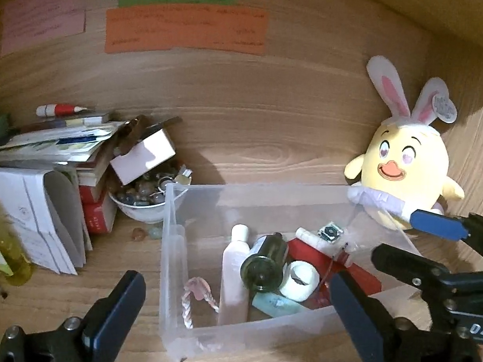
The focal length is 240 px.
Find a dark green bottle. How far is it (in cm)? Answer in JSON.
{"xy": [262, 267], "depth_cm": 21.4}
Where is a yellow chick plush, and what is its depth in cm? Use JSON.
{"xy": [403, 168], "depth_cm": 28.3}
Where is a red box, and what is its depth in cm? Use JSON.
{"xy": [99, 214], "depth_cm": 24.6}
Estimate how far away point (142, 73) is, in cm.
25.7
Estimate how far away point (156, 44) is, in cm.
23.8
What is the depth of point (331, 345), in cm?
19.9
